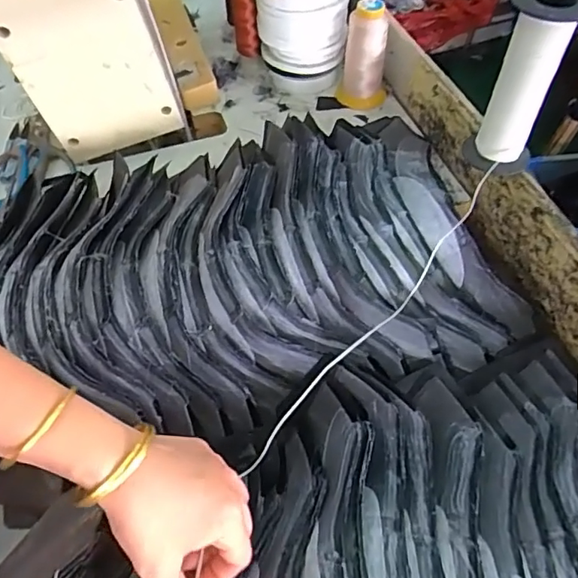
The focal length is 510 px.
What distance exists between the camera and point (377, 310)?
0.449 m

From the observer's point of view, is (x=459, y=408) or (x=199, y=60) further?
(x=199, y=60)

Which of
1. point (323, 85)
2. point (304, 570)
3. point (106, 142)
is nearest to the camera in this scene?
point (304, 570)

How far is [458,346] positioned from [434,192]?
0.157 meters

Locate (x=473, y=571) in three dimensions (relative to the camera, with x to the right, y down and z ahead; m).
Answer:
(0.118, 0.181, 0.335)

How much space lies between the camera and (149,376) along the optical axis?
0.421 metres

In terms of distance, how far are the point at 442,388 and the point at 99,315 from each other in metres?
0.290

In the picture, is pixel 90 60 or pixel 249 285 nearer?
pixel 249 285

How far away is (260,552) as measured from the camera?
1.193ft

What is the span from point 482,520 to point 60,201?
44.2 cm

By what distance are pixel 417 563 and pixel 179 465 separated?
0.171 meters

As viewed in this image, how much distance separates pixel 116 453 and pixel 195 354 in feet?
0.476

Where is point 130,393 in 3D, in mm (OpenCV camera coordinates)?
(-127, 83, 413)

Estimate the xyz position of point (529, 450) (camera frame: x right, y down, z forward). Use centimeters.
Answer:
(18.8, 12.6, 40.7)

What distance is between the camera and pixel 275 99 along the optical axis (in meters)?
0.653

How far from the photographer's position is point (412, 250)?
48.0 cm

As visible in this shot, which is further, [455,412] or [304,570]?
[455,412]

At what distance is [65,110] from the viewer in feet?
1.708

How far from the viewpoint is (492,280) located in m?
0.499

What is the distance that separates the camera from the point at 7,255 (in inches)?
17.83

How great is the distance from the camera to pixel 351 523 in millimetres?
351

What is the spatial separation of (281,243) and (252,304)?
0.213ft

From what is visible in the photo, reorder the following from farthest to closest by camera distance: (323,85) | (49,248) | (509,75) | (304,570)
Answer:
1. (323,85)
2. (49,248)
3. (509,75)
4. (304,570)
